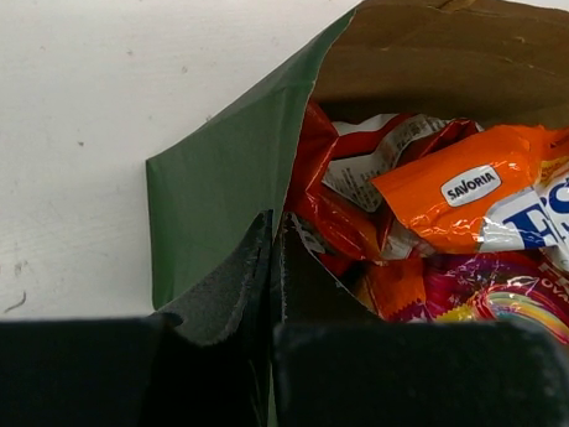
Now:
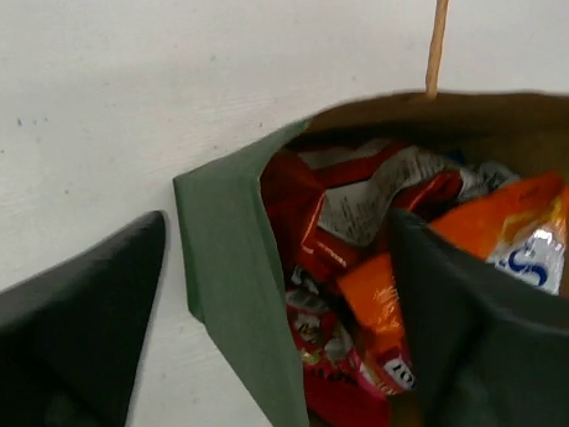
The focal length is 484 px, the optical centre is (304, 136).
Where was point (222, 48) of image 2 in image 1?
hidden
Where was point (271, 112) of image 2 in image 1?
hidden
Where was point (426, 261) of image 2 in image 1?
on the gripper
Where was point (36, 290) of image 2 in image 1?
on the gripper
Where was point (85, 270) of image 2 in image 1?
on the gripper
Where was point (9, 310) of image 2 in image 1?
on the gripper
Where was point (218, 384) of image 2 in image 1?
out of view
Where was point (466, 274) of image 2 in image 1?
on the gripper
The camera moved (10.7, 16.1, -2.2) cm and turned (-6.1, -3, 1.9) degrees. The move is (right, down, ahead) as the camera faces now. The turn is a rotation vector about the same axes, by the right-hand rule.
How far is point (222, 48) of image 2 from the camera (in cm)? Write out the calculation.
Match in image 1: hidden, so can't triangulate
Estimated depth ≈ 42.0 cm
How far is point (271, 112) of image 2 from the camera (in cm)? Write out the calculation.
Match in image 1: hidden, so can't triangulate
Estimated depth ≈ 42.6 cm
